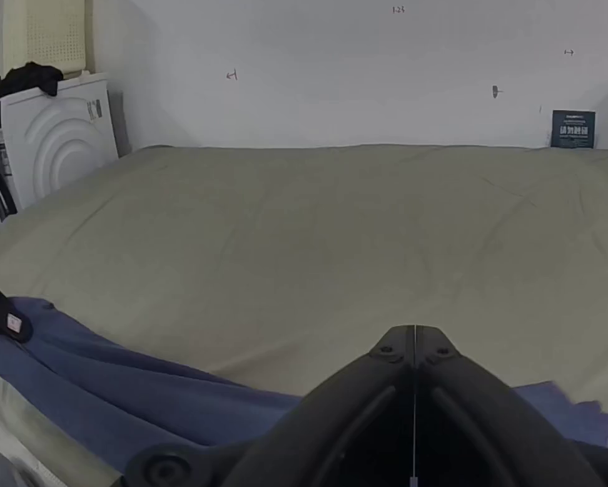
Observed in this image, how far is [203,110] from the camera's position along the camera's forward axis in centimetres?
137.1

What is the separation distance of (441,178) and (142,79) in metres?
1.35

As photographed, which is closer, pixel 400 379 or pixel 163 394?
pixel 400 379

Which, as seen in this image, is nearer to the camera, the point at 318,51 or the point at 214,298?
the point at 214,298

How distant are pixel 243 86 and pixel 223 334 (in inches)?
42.82

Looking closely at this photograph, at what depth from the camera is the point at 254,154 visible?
3.787 ft

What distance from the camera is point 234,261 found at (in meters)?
0.58

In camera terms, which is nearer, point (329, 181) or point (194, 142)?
point (329, 181)

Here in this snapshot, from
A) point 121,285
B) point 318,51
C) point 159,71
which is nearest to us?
point 121,285

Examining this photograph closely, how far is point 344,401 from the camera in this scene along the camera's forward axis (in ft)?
0.25

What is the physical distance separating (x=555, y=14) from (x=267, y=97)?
3.566 feet

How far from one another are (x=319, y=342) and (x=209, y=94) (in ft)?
3.99

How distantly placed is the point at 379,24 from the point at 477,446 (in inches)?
48.49

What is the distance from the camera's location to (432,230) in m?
0.58

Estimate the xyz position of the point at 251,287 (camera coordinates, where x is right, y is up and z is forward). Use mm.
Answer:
(-77, -63, 516)

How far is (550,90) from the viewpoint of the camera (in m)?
0.91

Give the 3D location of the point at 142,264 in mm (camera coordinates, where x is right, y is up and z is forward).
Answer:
(-285, -45, 603)

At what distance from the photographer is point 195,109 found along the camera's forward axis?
54.44 inches

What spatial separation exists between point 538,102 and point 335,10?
787 mm

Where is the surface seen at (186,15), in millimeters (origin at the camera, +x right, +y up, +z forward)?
(-535, 850, 1207)

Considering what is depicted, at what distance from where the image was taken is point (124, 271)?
591 millimetres

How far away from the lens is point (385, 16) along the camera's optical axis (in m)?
0.99

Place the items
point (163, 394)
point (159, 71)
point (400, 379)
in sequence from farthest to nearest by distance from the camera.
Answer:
point (159, 71), point (163, 394), point (400, 379)
